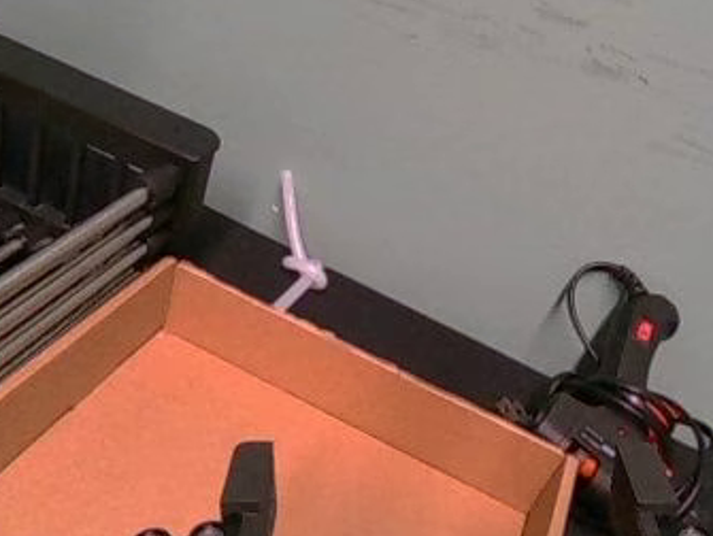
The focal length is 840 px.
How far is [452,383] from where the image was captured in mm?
429

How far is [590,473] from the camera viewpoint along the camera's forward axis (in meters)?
0.364

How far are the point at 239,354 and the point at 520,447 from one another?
0.134m

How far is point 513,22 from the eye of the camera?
38.9cm

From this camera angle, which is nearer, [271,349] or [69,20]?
[271,349]

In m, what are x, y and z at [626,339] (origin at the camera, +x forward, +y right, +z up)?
(0.399, 0.131, -0.034)

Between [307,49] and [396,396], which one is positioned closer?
[396,396]

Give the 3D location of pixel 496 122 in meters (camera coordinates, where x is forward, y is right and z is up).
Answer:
(0.415, 0.071, 0.073)

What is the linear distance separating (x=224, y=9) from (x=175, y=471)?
244 millimetres

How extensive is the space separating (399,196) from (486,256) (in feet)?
0.188

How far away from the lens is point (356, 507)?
1.151 ft

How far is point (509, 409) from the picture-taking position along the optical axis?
0.400 m

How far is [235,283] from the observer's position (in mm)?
451

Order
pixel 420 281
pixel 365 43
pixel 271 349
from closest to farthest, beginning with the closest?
pixel 271 349, pixel 365 43, pixel 420 281

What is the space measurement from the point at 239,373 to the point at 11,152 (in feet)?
0.521

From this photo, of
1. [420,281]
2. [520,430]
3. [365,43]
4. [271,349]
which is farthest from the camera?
[420,281]

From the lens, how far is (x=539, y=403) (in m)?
0.392

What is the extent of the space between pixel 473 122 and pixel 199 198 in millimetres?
141

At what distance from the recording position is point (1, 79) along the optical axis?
1.281 feet

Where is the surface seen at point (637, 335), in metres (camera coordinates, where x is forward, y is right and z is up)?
(0.401, 0.137, -0.033)

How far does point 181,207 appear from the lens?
38.1cm

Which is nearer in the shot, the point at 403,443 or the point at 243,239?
the point at 403,443

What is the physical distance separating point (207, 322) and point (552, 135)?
189 mm
